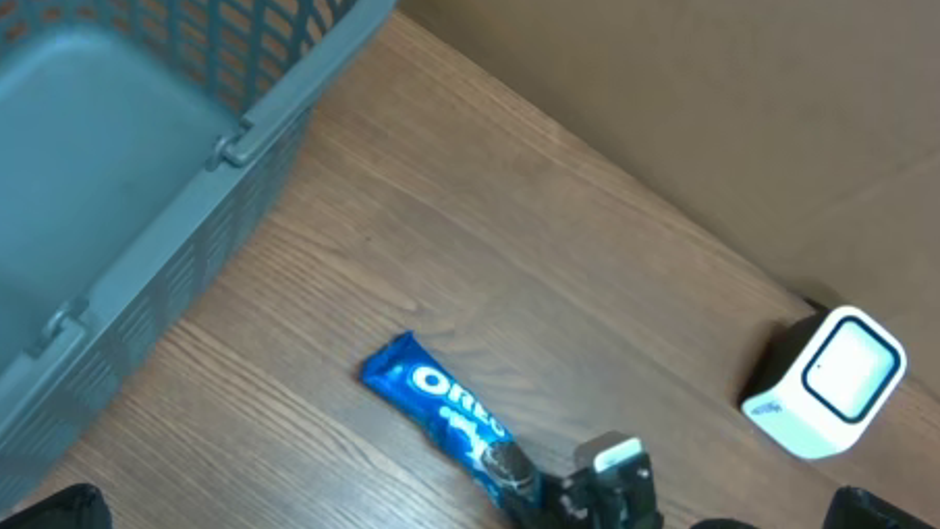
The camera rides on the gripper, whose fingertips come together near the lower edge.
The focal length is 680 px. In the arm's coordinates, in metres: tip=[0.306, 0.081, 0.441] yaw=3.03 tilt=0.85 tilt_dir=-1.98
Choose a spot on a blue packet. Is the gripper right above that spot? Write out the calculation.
Blue packet: at (405, 376)
Where the gripper would land: (262, 526)
Offset right in the picture ~ 0.096 m
Offset up in the picture ~ 0.112 m
Picture right, in the arm's axes = (cos(yaw), sin(yaw)) = (cos(3.03), sin(3.03)) = (-0.994, 0.111)
Picture up, in the arm's axes = (-sin(yaw), cos(yaw)) = (-0.111, -0.994)
Move = offset right * picture right + offset up * picture up = 0.096 * (-0.994, 0.111) + 0.112 * (-0.111, -0.994) = (-0.108, -0.101) m
Target = tip + move = (0.306, 0.081) + (-0.108, -0.101) = (0.198, -0.020) m
Length of the move = sqrt((-0.108)**2 + (-0.101)**2) = 0.148 m
Lined up (within 0.02 m)? 0.148 >= 0.02, so no
